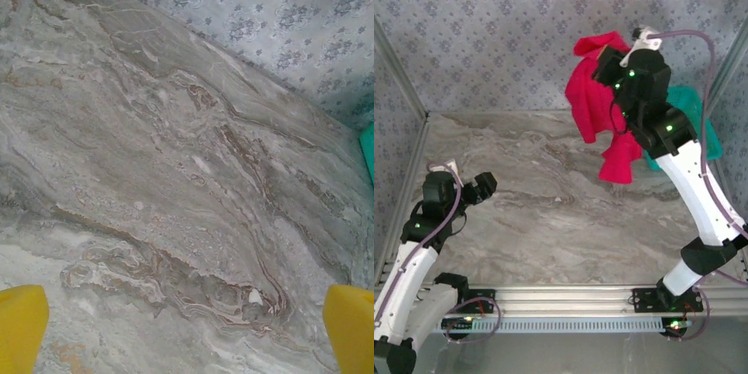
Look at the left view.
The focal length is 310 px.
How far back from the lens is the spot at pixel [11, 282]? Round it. 25 centimetres
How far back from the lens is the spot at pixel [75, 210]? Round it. 30 centimetres
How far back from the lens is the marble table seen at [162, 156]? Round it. 38 centimetres
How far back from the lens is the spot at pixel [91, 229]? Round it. 30 centimetres
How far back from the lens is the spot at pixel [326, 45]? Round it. 56 centimetres
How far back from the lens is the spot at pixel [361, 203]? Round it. 58 centimetres
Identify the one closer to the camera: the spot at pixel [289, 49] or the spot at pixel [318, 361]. the spot at pixel [318, 361]
